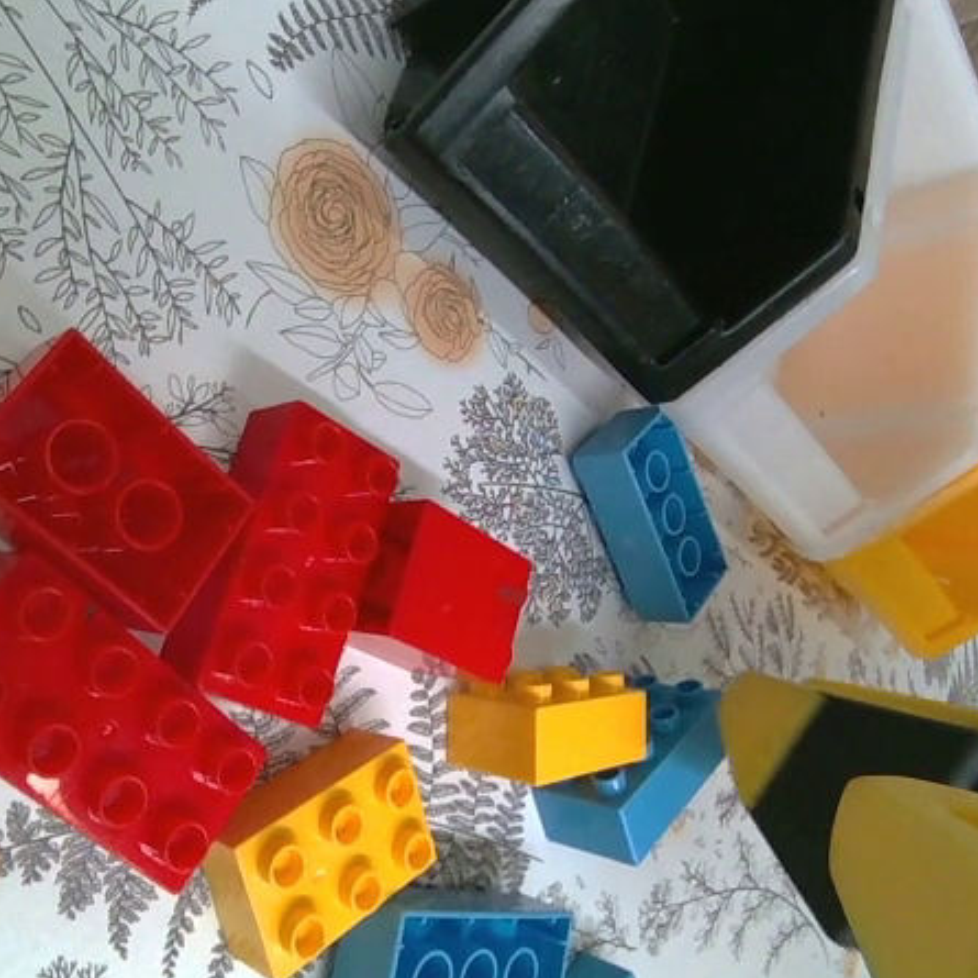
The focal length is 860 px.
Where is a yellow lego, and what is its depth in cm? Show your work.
Pixel: (326, 838)
Opposite edges: (221, 925), (411, 773)
Size in pixels = sqrt((411 - 221)^2 + (925 - 773)^2) = 243 px
Real size: about 5.2 cm
Distance from the camera = focal length * real size / size in pixels = 860 * 5.2 / 243 = 18.4 cm
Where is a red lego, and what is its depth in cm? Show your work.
Pixel: (75, 469)
Opposite edges: (0, 400), (198, 585)
Size in pixels = sqrt((198 - 0)^2 + (585 - 400)^2) = 271 px
Real size: about 4.7 cm
Distance from the camera = focal length * real size / size in pixels = 860 * 4.7 / 271 = 14.9 cm
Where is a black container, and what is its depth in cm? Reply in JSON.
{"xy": [647, 146], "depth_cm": 30.4}
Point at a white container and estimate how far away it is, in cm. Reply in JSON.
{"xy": [853, 409], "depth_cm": 33.9}
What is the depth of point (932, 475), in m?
0.305
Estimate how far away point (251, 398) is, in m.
0.197
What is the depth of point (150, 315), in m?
0.181
